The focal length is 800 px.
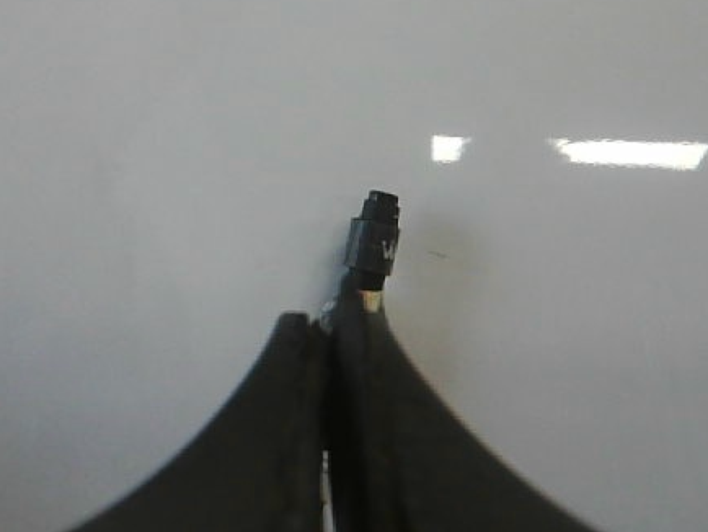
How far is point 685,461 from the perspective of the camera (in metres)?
0.361

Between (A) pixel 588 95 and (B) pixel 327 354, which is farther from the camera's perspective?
(A) pixel 588 95

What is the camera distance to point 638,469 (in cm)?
36.2

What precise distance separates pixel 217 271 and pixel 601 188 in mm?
175

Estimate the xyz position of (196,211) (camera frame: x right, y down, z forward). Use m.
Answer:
(-0.072, -0.025, 0.361)

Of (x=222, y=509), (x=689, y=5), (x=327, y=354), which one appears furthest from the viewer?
(x=689, y=5)

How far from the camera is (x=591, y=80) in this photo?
0.355m

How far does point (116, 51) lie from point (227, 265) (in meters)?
0.111

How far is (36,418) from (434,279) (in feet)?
0.626

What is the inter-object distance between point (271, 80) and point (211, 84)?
0.028m

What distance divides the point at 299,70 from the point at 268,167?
4.6 centimetres

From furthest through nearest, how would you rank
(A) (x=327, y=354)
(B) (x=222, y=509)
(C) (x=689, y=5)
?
(C) (x=689, y=5) > (A) (x=327, y=354) > (B) (x=222, y=509)

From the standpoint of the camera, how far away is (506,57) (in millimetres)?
356

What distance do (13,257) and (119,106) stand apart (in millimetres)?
84

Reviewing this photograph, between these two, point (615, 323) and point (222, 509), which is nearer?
point (222, 509)

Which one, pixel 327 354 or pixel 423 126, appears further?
pixel 423 126

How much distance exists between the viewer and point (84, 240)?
364 millimetres

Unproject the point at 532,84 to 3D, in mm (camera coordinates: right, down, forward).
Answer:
(80, -82, 356)

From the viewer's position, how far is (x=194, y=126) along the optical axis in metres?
0.360

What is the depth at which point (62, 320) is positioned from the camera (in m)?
0.366

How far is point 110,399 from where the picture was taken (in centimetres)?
36.8

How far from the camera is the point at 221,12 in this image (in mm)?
358

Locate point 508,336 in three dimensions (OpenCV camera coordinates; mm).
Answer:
(68, 31, 360)
